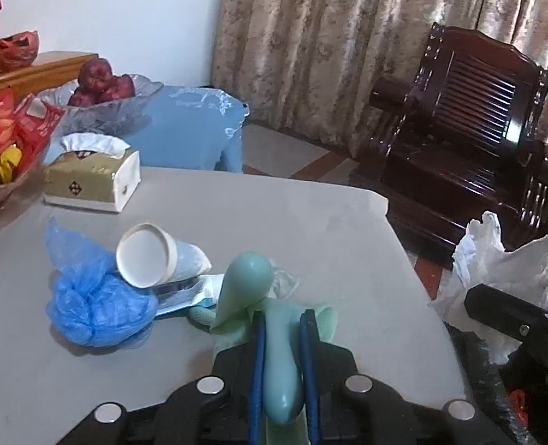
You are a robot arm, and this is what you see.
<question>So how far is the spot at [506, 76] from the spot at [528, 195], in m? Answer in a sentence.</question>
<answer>I get 0.750 m.</answer>
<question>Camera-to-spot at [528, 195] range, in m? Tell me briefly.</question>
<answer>About 0.978 m from the camera.</answer>
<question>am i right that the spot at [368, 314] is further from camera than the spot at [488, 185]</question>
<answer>no</answer>
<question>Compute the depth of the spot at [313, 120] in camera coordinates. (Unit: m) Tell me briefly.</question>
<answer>Roughly 2.099 m.</answer>
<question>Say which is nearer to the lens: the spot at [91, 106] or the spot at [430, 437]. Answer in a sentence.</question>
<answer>The spot at [430, 437] is the nearer one.</answer>
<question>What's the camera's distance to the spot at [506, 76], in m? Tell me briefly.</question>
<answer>Close to 1.280 m.</answer>
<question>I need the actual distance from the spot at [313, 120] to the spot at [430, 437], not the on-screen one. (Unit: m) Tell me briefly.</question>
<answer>Around 2.171 m.</answer>
